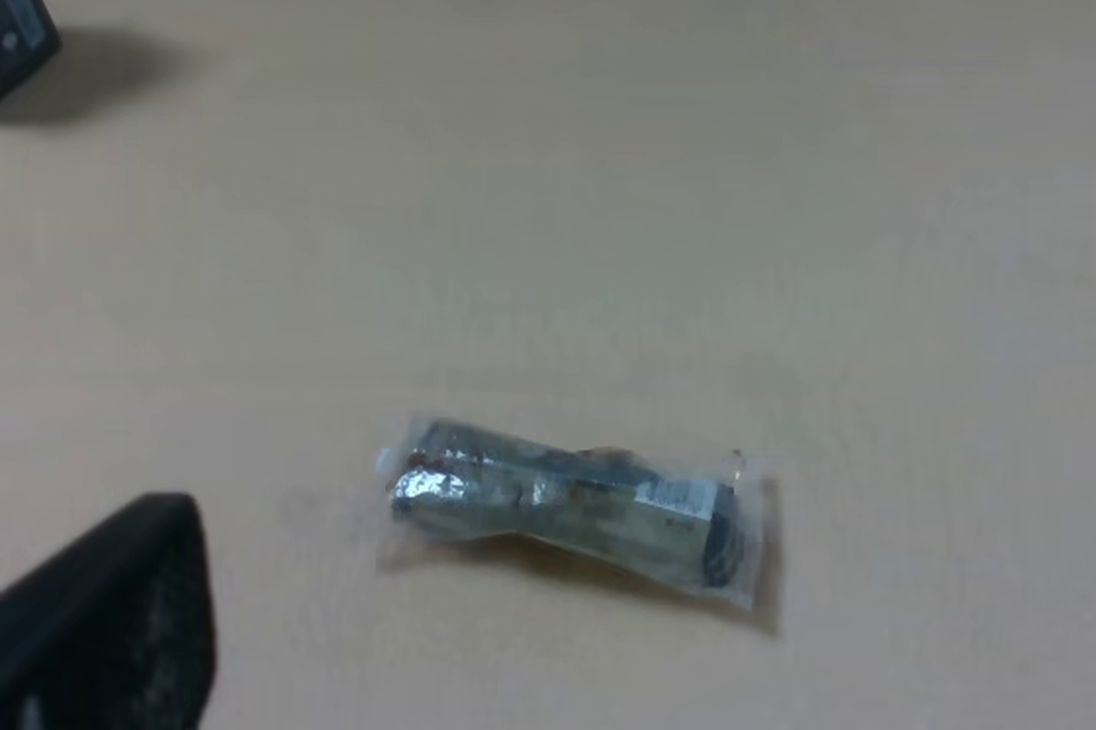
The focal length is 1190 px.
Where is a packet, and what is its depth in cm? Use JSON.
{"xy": [578, 500], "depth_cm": 37.5}
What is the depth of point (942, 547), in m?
0.406
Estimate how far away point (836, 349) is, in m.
0.459
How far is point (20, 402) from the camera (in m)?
0.442
